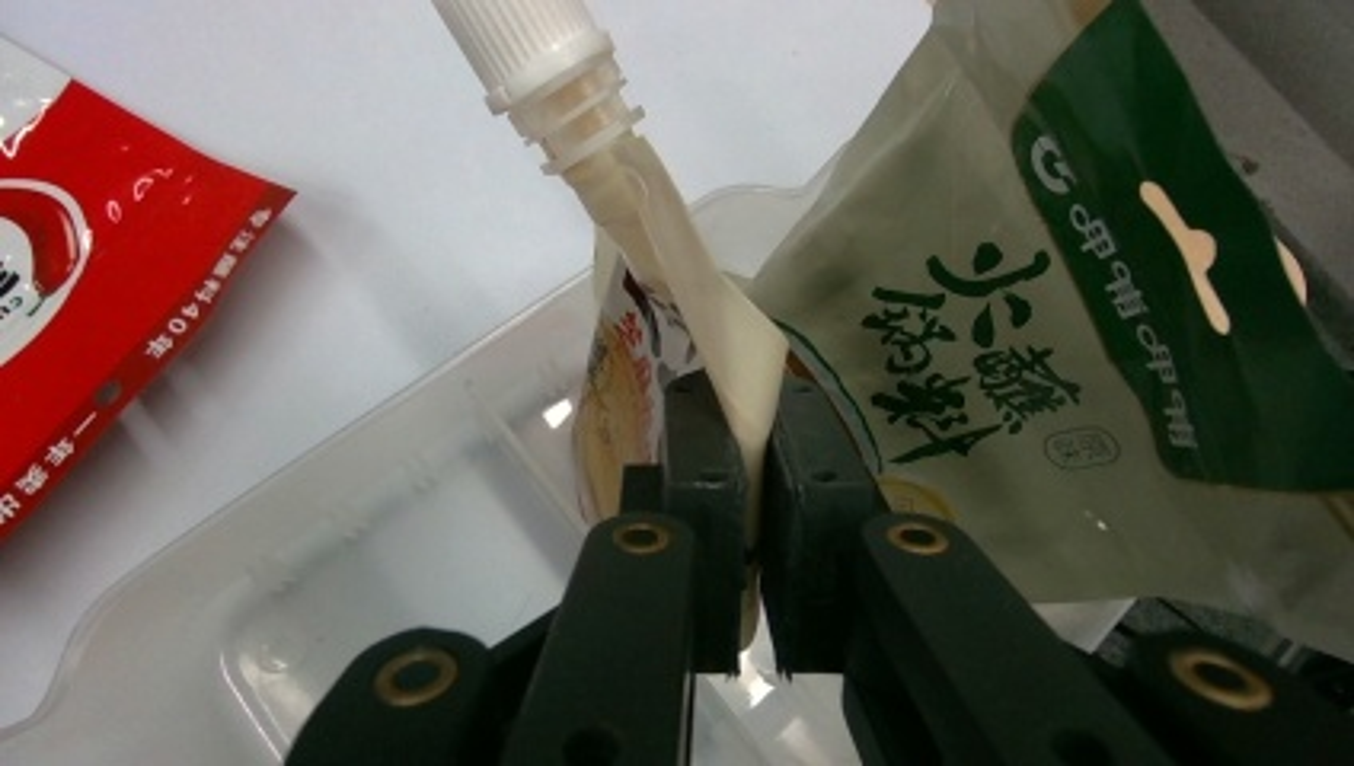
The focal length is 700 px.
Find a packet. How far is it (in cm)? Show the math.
Location: (1026, 288)
Opposite edges: (900, 75), (1219, 606)
Apparent size = √((1219 - 900)² + (606 - 75)²) = 619 px
Real size ≈ 12.1 cm
Distance = focal length × real size / apparent size = 700 × 12.1 / 619 = 13.7 cm
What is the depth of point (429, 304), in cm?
23.6
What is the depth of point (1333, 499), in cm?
9.2
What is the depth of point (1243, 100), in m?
1.160
